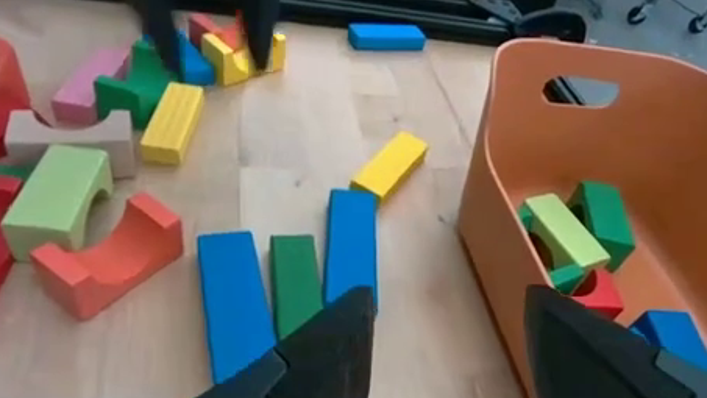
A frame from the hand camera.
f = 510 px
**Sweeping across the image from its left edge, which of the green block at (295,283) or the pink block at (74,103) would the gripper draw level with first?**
the pink block

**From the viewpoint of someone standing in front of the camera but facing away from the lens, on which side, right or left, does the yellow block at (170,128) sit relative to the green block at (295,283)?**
left

